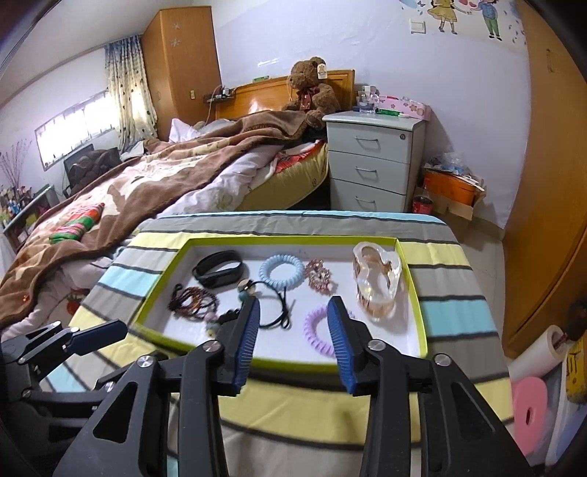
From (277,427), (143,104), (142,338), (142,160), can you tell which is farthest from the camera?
(143,104)

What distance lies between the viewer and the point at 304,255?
28.4 centimetres

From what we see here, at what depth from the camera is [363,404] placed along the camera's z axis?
0.144 m

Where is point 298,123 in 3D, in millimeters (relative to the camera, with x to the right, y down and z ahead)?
(32, -627, 1034)

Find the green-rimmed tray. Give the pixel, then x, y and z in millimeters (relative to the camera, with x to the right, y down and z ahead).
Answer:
(411,291), at (115, 44, 194)

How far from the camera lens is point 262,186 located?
2.719 ft

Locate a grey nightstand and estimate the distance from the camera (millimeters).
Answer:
(374, 161), 864 millimeters

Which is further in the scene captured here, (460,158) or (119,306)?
(460,158)

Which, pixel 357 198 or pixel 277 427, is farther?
pixel 357 198

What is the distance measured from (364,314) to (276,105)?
5.603ft

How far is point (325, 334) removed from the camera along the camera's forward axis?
201mm

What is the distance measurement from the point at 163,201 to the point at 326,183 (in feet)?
2.572

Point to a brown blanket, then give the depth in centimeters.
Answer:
(165, 176), 87.1 centimeters

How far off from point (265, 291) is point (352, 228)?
0.530ft

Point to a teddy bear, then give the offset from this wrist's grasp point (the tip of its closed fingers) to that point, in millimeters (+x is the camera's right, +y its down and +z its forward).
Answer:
(312, 88), offset (107, -870, 850)

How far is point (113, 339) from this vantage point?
12.8 cm

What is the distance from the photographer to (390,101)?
90.1 cm

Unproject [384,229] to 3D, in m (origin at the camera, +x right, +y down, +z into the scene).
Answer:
(0.138, -0.025, 0.317)

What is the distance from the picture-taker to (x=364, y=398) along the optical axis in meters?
0.148

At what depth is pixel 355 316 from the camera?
0.692 ft

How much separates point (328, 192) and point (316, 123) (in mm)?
377
